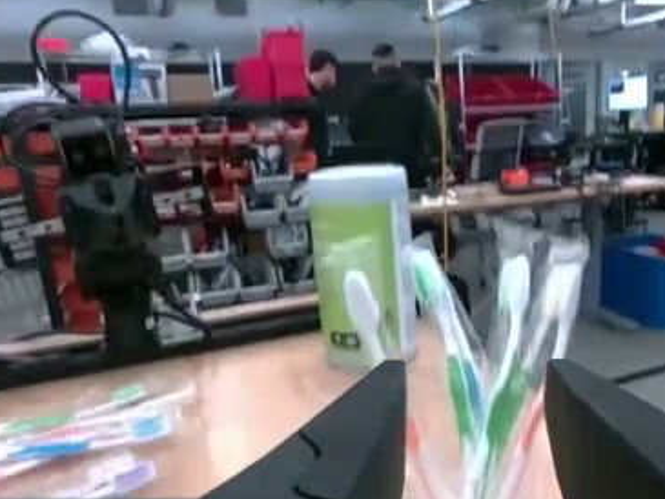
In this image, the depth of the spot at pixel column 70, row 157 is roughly 57.5 centimeters.
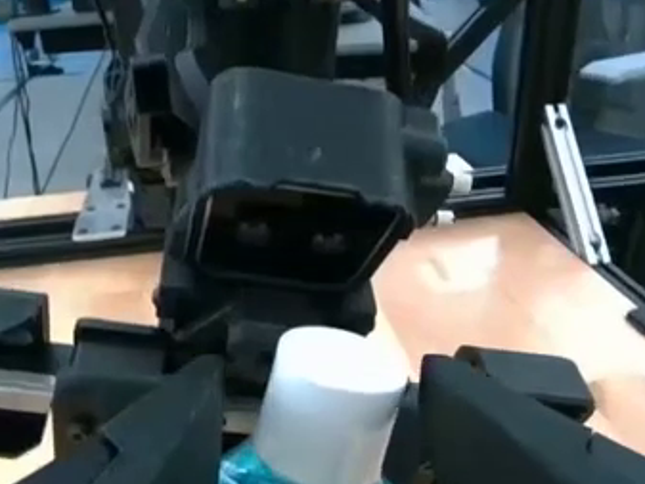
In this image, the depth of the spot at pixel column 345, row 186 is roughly 14.2 centimeters.
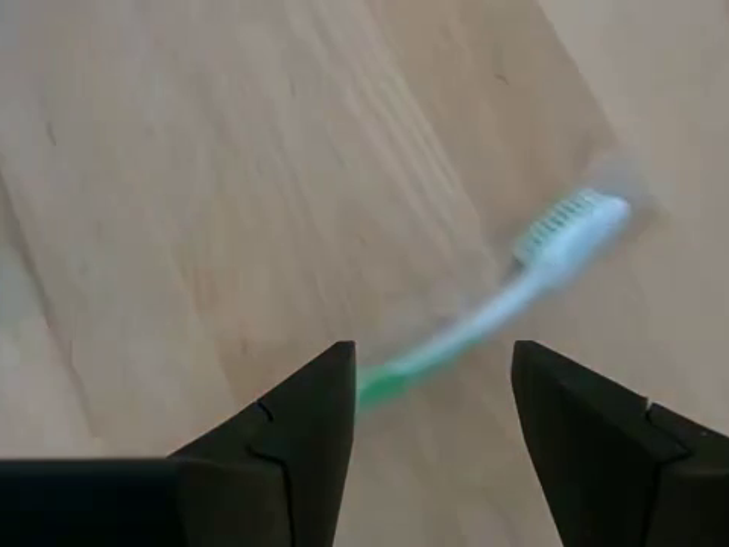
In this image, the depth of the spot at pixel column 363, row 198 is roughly 15.5 centimeters.
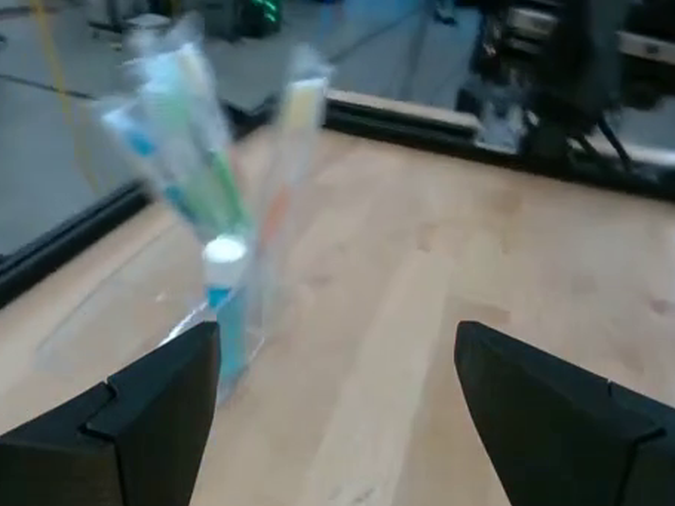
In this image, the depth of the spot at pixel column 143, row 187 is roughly 45.6 centimeters.
